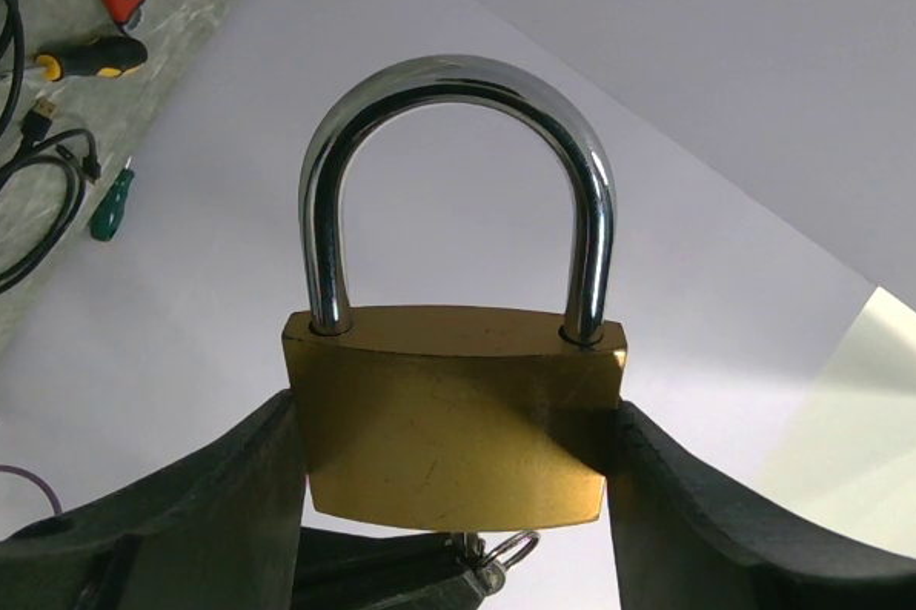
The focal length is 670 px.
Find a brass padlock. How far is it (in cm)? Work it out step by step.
Pixel: (455, 397)
Edges: (308, 285), (602, 302)
Apparent size = √((602 − 308)² + (302 − 285)²) = 294 px
Real size ≈ 5.5 cm
Distance from the camera = focal length × real size / apparent size = 670 × 5.5 / 294 = 12.5 cm
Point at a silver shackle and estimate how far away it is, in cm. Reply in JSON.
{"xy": [434, 80], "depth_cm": 10.4}
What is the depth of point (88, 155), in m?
0.603
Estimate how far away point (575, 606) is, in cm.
87.5
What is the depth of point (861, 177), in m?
0.730
